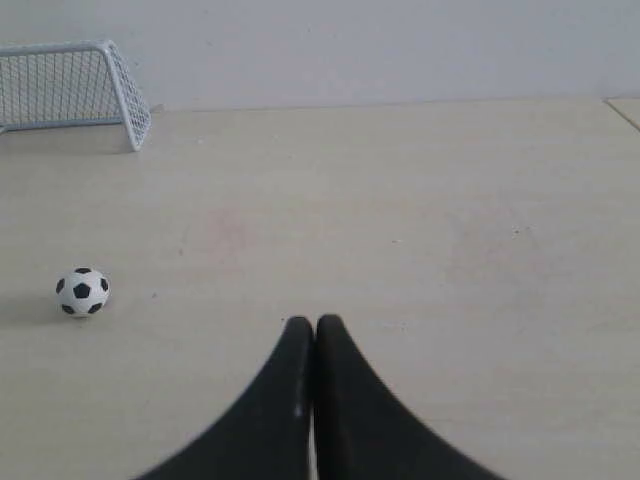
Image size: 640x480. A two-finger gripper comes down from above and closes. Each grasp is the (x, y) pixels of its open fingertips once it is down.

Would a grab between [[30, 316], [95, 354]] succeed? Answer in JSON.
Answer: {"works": false, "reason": "misses"}

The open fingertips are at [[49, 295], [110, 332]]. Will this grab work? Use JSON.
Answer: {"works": true}

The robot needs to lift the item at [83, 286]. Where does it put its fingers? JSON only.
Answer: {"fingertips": [[68, 338], [109, 276]]}

